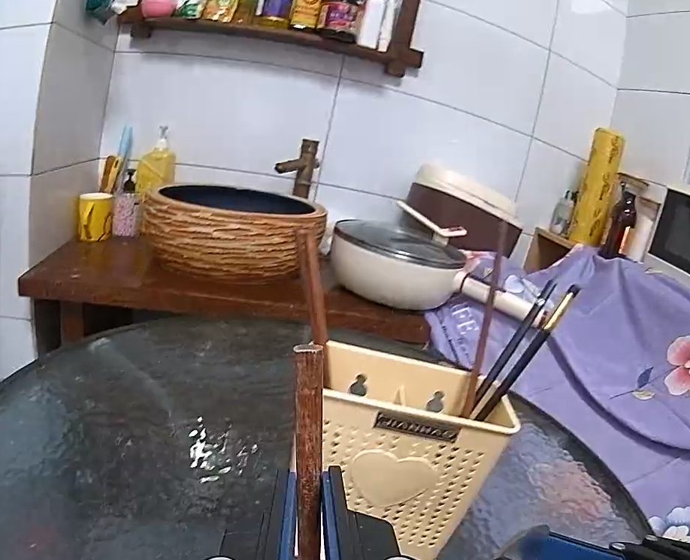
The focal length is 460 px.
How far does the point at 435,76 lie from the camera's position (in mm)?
1182

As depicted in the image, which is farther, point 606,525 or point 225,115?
point 225,115

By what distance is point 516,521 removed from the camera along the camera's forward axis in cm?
39.6

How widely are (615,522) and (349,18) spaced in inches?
43.46

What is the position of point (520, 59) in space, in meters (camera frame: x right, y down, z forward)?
(0.523, -0.676, 1.199)

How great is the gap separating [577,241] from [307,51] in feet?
2.94

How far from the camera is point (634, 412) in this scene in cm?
72.8

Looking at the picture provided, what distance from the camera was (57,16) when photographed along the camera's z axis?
24.92 inches

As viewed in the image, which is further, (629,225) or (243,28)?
(629,225)

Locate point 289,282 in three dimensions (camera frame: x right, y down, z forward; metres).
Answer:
(-0.111, 0.005, 0.925)

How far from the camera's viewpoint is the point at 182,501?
0.33m

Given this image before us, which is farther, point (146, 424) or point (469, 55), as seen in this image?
point (469, 55)

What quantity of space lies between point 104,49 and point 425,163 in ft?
2.93

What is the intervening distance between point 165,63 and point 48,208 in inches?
19.55

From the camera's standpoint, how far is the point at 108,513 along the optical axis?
29.8 cm

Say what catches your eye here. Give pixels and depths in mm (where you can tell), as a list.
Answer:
- glass desk (72,458)
- cream utensil holder (414,450): 271 mm
- brown wooden chopstick (309,458): 112 mm

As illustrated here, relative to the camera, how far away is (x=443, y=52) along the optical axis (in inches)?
45.75

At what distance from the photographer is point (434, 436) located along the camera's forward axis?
0.27 m
